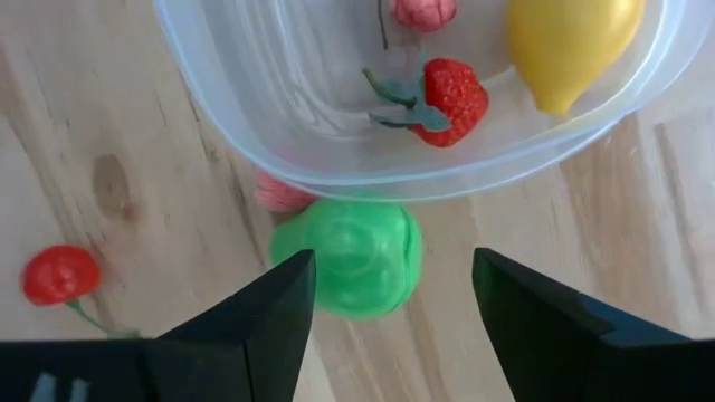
the round green fruit located at (349, 256) L/R	left
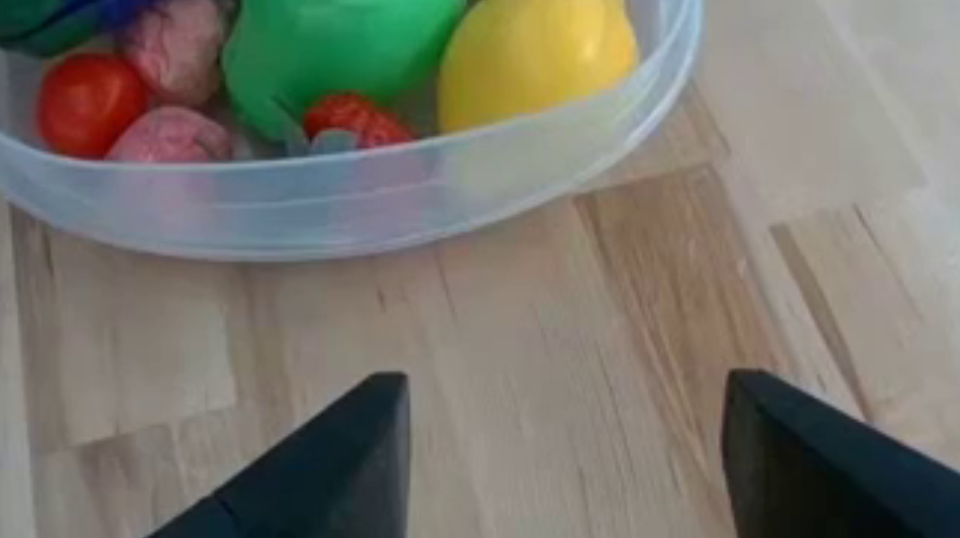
the produce located at (343, 1) L/R	left
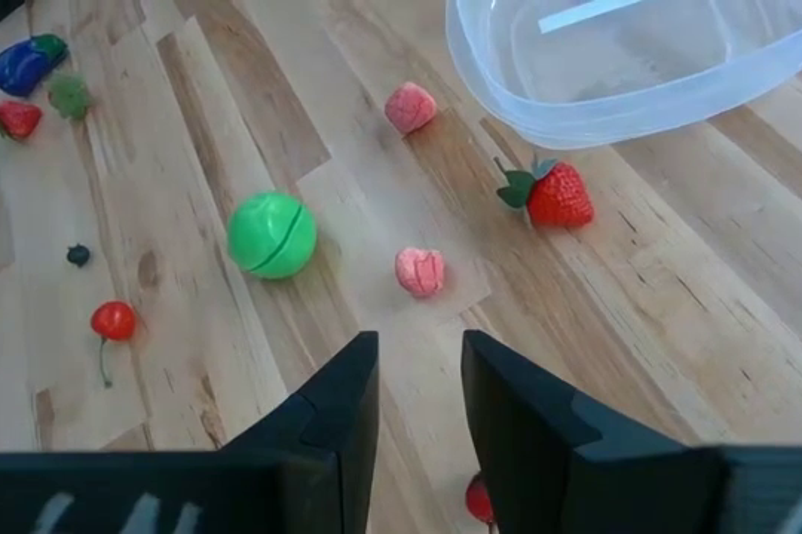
the tupperware located at (639, 74) L/R	right
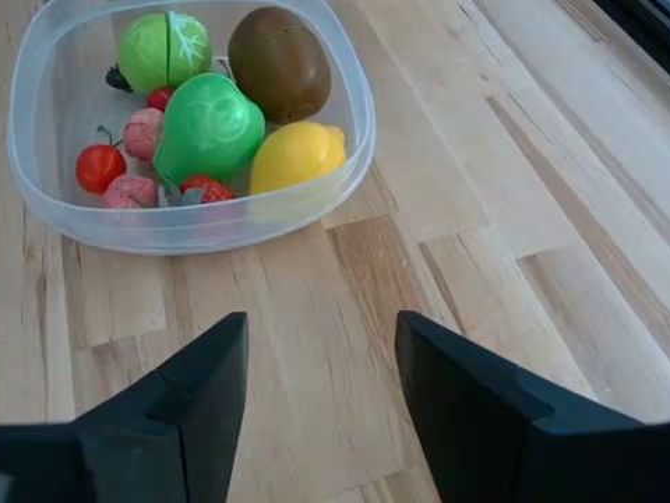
the brown kiwi L/R	left
